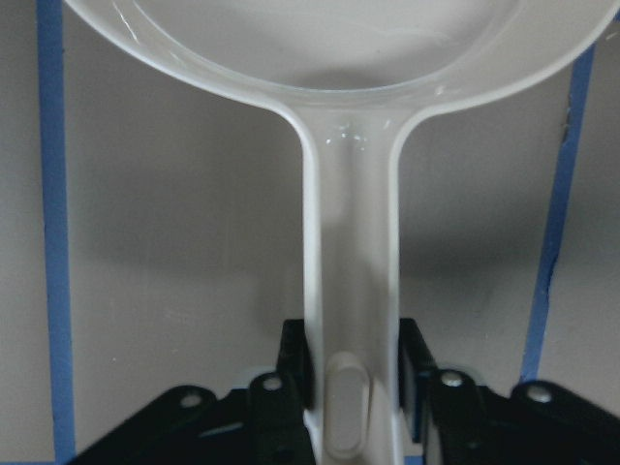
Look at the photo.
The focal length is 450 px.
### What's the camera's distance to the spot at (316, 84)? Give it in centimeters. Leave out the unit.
19.7

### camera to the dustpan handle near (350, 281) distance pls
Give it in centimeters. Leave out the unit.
15.3

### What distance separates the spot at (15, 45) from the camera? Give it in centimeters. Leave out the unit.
18.5

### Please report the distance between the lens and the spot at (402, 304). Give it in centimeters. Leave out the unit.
22.8

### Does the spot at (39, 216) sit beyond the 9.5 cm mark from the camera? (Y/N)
Y

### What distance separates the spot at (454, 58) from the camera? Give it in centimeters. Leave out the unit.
19.9

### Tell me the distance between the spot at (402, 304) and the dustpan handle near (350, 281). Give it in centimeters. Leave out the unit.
8.4

